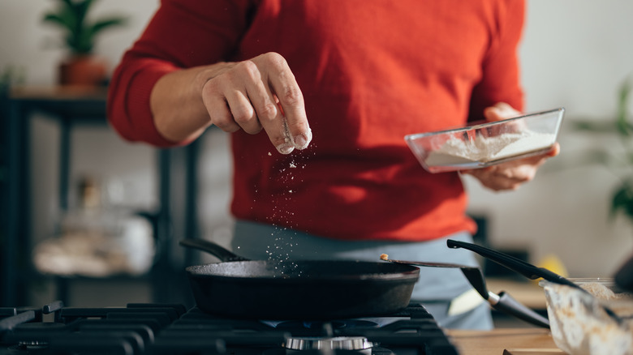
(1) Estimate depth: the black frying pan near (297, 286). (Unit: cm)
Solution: 90.5 cm.
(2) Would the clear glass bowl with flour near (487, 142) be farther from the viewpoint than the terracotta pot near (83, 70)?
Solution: No.
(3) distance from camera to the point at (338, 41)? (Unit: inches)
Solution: 48.6 in.
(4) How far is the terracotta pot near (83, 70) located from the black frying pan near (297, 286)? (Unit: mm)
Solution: 1820 mm.
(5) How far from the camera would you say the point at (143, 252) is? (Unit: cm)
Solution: 256.2 cm.
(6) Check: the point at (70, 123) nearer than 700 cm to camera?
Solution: Yes.
